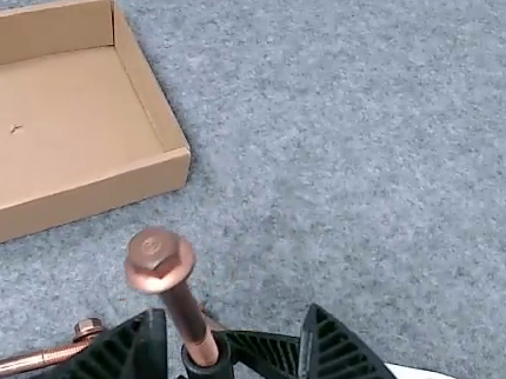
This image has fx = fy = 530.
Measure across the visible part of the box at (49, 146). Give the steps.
True span ≈ 15.8 cm
Opposite edges: (15, 10), (69, 222)
Span in pixels = √((69 − 15)² + (222 − 10)²) = 219 px
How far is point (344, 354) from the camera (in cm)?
11.1
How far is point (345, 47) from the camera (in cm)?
46.1
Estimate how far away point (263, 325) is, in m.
0.333
